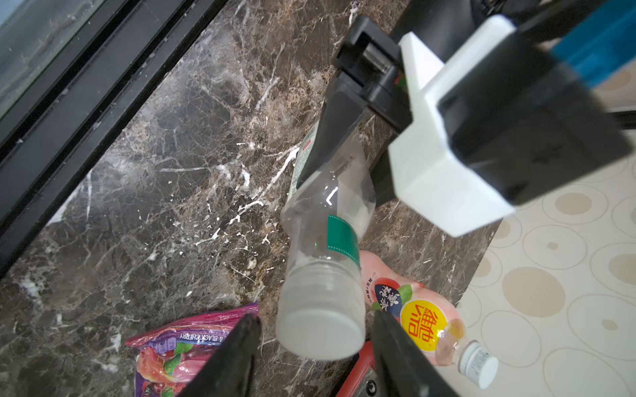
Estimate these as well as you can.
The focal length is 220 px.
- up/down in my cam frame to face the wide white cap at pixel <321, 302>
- Shift up, then it points at the wide white cap at pixel <321, 302>.
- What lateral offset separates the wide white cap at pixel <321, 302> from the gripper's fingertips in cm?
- 0.1 cm to the right to line up with the wide white cap at pixel <321, 302>.
